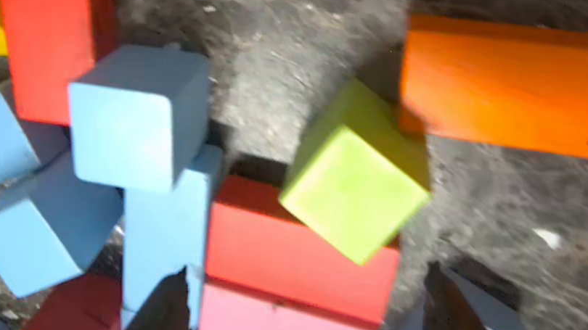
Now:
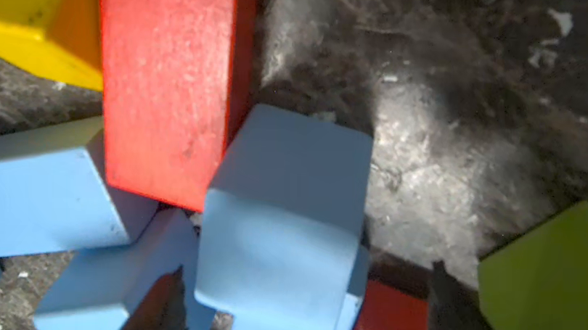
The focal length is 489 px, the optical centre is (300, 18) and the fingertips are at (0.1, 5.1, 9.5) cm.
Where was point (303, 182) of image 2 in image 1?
[142, 76]
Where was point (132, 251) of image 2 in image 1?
[43, 173]
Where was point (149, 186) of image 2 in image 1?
[48, 113]
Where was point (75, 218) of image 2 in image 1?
out of view
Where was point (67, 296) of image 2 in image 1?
out of view
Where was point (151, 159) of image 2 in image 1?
[46, 90]
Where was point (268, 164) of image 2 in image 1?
[121, 70]
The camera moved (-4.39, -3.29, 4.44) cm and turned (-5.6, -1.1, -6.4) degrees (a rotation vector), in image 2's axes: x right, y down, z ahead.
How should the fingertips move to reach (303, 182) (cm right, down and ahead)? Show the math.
In image 1: (142, 76)
Lens distortion: small
With the camera's turn undone = (142, 76) rotated by (5.6, 1.1, 6.4) degrees = (150, 11)
Parallax in y = 11 − 182 = -171 px
Pixels from centre = 11 − 18 = -7 px
Depth = (focal length × move down − pixels from centre × move ahead) / parallax = (489 × (-3.29) − (-7) × 4.44) / (-171) = (-1608.81 − (-31.08)) / (-171) = -1577.73 / (-171) = 9.2 cm
Right of the camera ≈ 0.1 cm
Down from the camera ≈ 2.9 cm
From the fingertips = (right, down, depth) − fingertips = (0.1, 2.9, 9.2) − (0.1, 5.1, 9.5) = (0.0, -2.2, -0.3) cm
Is that point where the fingertips would close? no
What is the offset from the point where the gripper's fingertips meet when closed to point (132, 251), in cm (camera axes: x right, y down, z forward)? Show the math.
In image 1: (43, 173)
Lens distortion: small
With the camera's turn undone = (43, 173) rotated by (5.6, 1.1, 6.4) degrees = (48, 93)
Parallax in y = 93 − 251 = -158 px
Pixels from centre = 93 − 18 = 75 px
Depth = (focal length × move down − pixels from centre × move ahead) / parallax = (489 × (-3.29) − 75 × 4.44) / (-158) = (-1608.81 − 333) / (-158) = -1941.81 / (-158) = 12.3 cm
Right of the camera ≈ -4.2 cm
Down from the camera ≈ 5.5 cm
From the fingertips = (right, down, depth) − fingertips = (-4.2, 5.5, 12.3) − (0.1, 5.1, 9.5) = (-4.3, 0.4, 2.8) cm
Is that point where the fingertips would close? no
